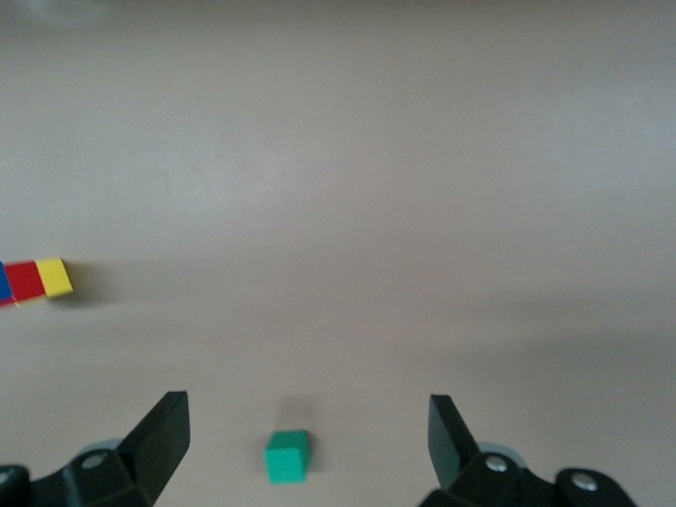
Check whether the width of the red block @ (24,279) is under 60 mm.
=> Yep.
